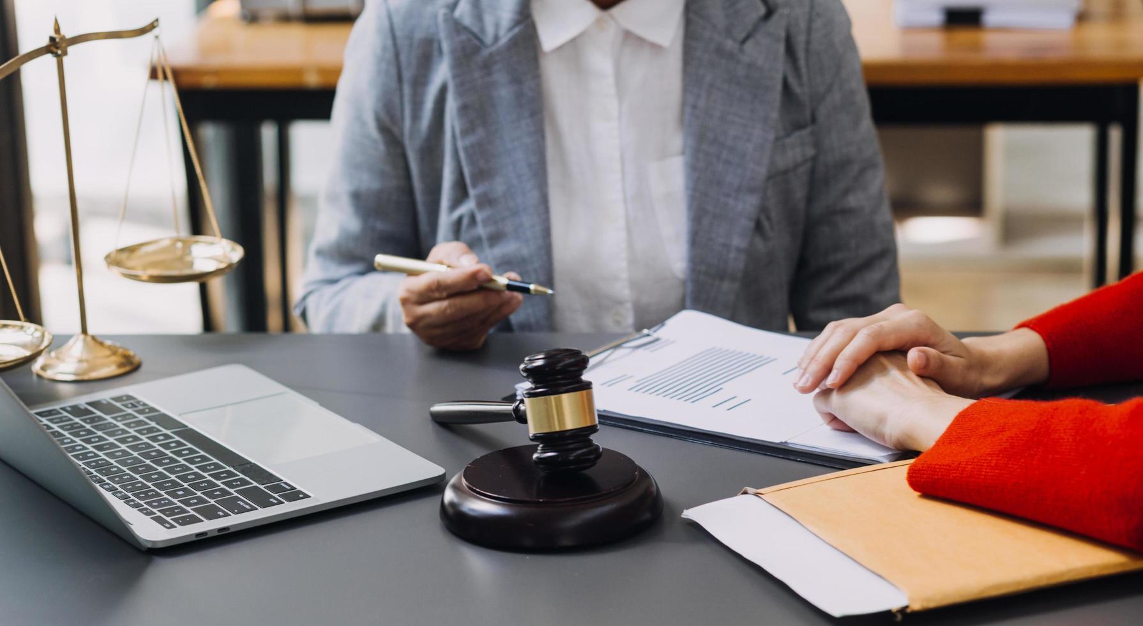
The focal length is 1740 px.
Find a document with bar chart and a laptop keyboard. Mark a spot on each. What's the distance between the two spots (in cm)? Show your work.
Document with bar chart: pixel (721, 390), depth ~ 130.5 cm
Laptop keyboard: pixel (161, 464), depth ~ 119.0 cm
Difference across the image ~ 39.6 cm
Depth difference = 130.5 - 119.0 = 11.5 cm
Straight-line distance = sqrt(difference across the image**2 + depth difference**2) = sqrt(39.6**2 + 11.5**2) = 41.2 cm
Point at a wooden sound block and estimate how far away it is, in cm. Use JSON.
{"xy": [548, 503], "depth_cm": 107.5}
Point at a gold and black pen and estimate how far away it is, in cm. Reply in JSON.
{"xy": [428, 268], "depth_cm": 149.4}
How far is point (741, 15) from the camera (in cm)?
176.2
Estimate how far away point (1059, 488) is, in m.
1.04
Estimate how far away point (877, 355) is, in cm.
125.5
